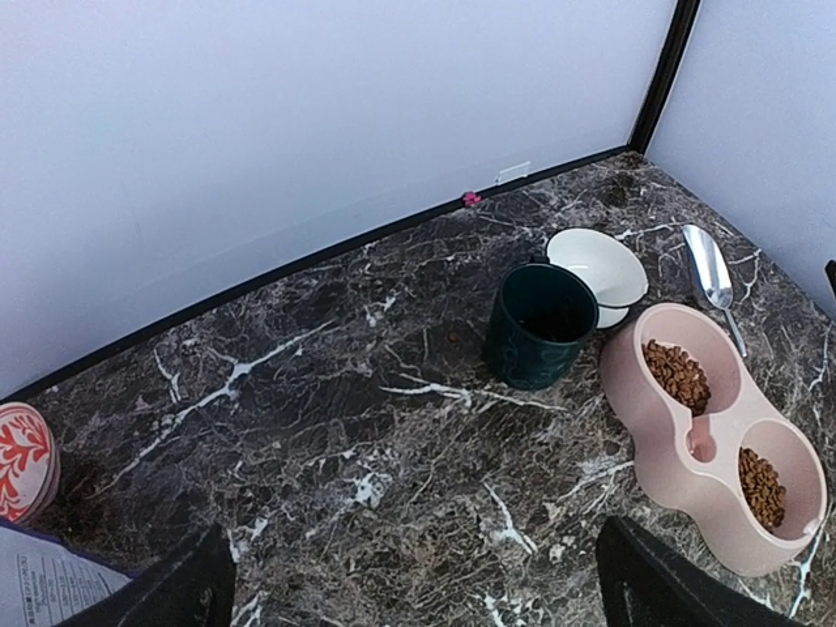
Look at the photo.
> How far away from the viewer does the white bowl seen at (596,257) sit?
about 0.448m
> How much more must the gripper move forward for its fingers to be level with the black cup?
about 0.312m
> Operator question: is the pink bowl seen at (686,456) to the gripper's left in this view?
no
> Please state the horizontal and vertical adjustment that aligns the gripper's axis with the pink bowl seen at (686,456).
right 0.225m / down 0.143m
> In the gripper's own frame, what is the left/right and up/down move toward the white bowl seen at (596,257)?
right 0.196m / down 0.038m
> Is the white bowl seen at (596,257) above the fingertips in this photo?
yes
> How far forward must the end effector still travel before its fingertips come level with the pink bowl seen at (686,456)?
about 0.173m
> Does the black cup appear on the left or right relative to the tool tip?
right
